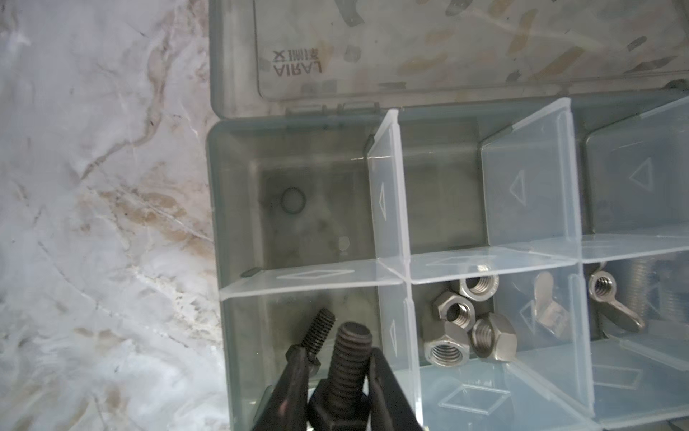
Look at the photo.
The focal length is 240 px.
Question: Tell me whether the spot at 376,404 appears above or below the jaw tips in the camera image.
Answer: below

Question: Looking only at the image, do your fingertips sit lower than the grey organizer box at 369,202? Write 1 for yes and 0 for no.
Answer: 1

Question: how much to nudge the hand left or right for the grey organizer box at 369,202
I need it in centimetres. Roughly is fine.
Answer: 2 to the right

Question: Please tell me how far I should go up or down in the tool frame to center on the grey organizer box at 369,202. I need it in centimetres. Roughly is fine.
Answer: 3 up

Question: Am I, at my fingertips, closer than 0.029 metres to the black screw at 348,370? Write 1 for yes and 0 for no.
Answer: 1

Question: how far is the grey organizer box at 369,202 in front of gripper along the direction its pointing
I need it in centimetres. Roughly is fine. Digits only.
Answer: 7

